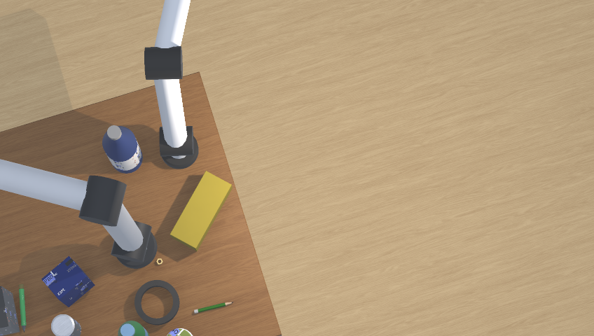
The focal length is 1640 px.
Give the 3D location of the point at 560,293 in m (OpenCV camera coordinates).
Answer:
(0.725, 0.346, 4.523)

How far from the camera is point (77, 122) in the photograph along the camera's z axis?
3.907 meters

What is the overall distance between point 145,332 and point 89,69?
115.5cm

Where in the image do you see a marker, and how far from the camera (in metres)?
(22,306), 3.815 metres

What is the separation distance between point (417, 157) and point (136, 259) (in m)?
1.151

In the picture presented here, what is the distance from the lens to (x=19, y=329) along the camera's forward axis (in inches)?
150.16

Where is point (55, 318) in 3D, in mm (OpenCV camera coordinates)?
(-542, 339, 3688)

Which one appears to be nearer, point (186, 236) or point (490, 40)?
point (186, 236)

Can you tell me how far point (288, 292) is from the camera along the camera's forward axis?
4.517 meters

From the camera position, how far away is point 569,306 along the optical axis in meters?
4.516

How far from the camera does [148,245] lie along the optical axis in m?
3.820

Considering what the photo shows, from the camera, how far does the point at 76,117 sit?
3910 mm

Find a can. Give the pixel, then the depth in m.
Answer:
[65,326], 3.685 m

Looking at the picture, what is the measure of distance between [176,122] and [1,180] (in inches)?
20.22

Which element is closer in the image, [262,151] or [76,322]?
[76,322]

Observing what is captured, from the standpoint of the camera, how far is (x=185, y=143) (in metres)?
3.751

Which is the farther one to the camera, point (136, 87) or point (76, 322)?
point (136, 87)

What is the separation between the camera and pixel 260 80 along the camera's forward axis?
462.5 centimetres

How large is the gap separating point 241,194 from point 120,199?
1398mm
